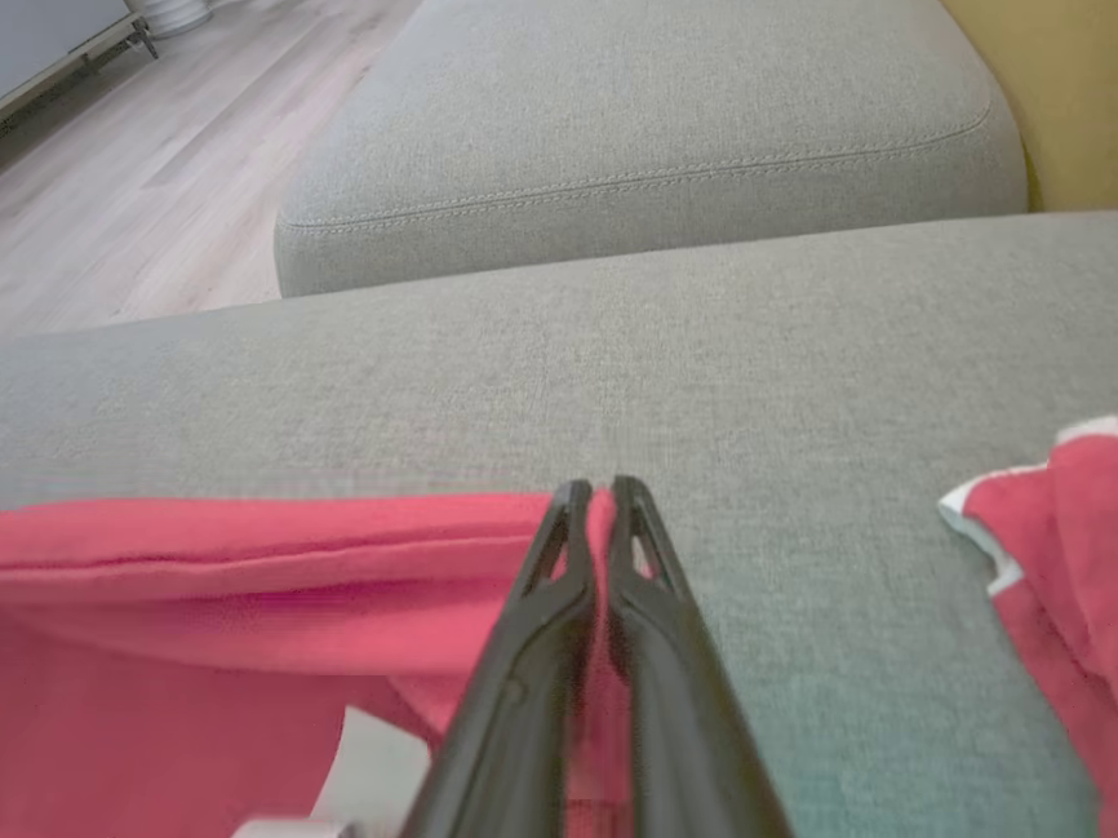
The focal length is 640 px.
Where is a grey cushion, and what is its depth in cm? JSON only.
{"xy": [640, 91], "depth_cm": 43.3}
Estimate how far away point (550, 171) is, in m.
0.420
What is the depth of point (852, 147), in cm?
38.4
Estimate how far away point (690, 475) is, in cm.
19.0
